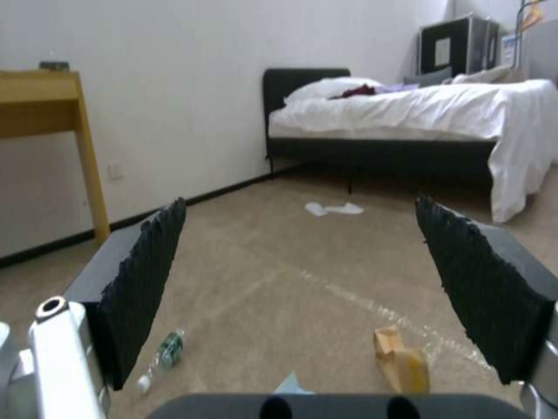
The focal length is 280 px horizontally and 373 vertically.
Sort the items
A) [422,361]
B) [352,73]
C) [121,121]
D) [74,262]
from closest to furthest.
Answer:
[422,361]
[74,262]
[121,121]
[352,73]

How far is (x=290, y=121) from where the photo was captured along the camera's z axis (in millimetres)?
2641

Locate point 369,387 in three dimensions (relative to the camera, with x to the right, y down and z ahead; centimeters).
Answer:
(23.8, 35.5, 74.8)

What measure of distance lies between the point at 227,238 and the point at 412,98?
4.443ft

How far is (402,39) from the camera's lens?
14.695 feet

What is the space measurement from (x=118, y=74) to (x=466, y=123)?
225.0cm

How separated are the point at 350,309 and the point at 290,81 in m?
2.356

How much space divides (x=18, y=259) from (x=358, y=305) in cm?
201.9

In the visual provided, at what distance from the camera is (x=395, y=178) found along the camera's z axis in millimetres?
2448

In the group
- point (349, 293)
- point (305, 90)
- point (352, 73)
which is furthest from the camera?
point (352, 73)

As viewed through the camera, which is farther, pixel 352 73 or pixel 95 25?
pixel 352 73

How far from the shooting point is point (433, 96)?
1715 millimetres

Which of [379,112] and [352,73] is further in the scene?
[352,73]

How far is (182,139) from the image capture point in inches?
91.98

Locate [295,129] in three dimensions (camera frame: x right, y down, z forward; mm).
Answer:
(141, -547, 2601)

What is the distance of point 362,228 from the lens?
164.7 centimetres

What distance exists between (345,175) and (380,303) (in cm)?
185.6

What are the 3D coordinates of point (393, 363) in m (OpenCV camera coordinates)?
(0.293, 0.299, 0.726)

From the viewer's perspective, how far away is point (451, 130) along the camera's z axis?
1630mm

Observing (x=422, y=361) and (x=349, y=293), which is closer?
(x=422, y=361)

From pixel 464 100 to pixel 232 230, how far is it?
1480 mm

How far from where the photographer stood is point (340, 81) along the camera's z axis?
2.829 meters

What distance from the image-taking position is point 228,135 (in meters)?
2.615
